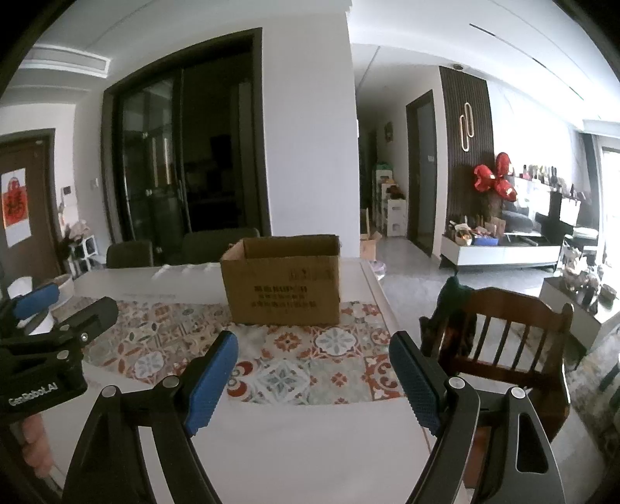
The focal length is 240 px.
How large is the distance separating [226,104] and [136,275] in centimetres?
141.4

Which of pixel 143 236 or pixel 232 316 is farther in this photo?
pixel 143 236

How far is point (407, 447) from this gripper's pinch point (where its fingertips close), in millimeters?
242

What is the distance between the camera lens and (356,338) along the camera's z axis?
0.439 meters

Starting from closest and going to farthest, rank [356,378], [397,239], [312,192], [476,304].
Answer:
[356,378]
[476,304]
[312,192]
[397,239]

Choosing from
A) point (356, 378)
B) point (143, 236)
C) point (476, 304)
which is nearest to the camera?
point (356, 378)

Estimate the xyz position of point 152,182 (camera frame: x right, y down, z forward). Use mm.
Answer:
(-1340, -704, 1558)

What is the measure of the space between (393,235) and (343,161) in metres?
2.487

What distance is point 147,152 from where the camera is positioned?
1.455 metres

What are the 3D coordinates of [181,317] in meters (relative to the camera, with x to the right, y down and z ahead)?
(-0.331, 0.125, 0.522)

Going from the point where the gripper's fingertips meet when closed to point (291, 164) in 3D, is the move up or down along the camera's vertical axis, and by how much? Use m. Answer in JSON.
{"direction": "up", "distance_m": 0.692}

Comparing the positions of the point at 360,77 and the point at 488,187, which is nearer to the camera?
the point at 488,187

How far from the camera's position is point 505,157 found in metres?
1.813

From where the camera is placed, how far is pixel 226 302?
0.586 m

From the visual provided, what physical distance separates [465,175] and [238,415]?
2755 mm

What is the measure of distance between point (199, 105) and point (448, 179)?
2.436m

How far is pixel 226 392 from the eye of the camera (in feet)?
1.056

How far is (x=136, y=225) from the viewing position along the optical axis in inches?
66.90

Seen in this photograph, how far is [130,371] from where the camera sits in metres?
0.332

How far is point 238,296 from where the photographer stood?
0.467 m

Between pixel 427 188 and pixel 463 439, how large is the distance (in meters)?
3.357

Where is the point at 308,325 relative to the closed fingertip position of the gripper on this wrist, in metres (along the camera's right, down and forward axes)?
(-0.013, 0.084, 0.356)

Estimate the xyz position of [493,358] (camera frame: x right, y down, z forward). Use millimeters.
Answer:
(1176, 594, 1152)

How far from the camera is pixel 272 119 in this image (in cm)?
130.5

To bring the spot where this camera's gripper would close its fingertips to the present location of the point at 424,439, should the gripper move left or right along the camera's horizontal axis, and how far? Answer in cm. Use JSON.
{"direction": "right", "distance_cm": 14.3}

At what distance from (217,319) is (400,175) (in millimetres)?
3832
